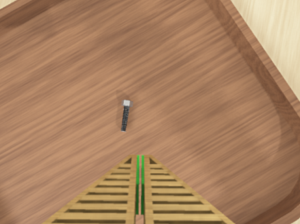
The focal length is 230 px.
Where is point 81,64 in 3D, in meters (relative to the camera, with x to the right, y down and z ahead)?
(-0.067, -0.046, 0.226)

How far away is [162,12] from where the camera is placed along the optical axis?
23.2 cm

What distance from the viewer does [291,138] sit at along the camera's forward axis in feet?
0.71

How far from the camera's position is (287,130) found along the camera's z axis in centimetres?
21.7

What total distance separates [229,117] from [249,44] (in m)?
0.07

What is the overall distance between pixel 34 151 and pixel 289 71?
0.25 m

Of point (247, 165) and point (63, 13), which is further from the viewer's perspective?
point (63, 13)

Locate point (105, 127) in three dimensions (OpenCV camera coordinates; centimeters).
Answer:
(-4.3, 1.4, 21.8)

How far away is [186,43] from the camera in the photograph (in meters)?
0.23

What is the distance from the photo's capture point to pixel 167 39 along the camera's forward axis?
0.751 feet

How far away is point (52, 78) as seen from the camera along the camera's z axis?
0.23 meters

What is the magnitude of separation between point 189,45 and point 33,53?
0.15 m

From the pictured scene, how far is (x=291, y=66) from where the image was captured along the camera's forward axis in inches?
8.95

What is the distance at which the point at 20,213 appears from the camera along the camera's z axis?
0.21 meters

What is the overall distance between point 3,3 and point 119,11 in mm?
122

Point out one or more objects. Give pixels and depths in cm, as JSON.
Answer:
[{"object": "tray", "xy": [178, 114], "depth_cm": 21.9}, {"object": "bolt", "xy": [125, 113], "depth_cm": 21.3}]
